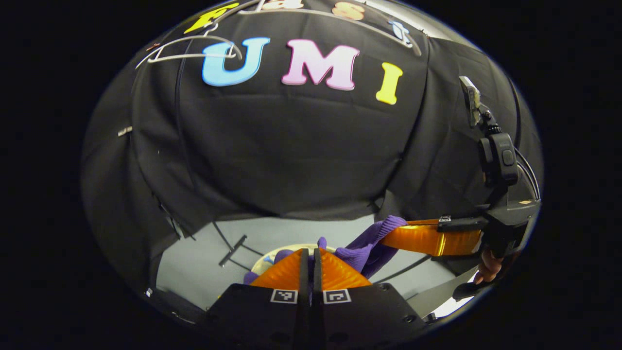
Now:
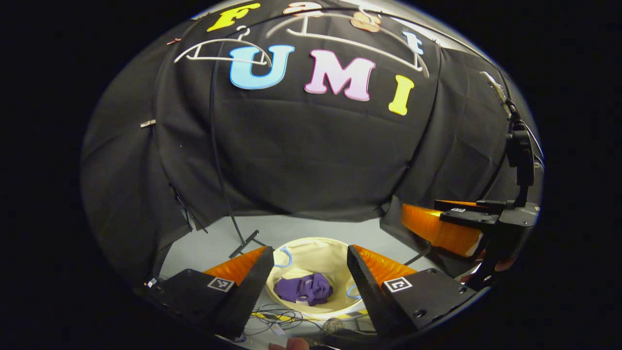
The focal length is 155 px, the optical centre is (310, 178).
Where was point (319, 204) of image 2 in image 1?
[308, 204]
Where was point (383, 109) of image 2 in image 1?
[370, 98]
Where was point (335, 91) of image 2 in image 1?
[316, 81]
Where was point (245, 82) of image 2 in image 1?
[217, 78]
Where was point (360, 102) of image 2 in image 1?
[344, 92]
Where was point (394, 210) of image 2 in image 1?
[388, 206]
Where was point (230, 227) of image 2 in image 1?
[216, 233]
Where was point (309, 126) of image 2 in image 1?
[289, 120]
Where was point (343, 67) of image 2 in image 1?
[323, 55]
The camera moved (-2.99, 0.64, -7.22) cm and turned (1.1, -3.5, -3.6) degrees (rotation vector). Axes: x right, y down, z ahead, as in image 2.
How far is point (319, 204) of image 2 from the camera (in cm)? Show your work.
Match in image 1: (308, 204)
Lens distortion: small
Without the rotation = (308, 204) rotated by (-1.1, 3.5, 3.6) degrees = (316, 207)
Parallax in x = 316 - 319 = -3 px, too small to triangulate
Depth ~ 109.7 cm
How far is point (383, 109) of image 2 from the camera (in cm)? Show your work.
Match in image 1: (370, 98)
Lens distortion: too large to triangulate
Depth ~ 68.9 cm
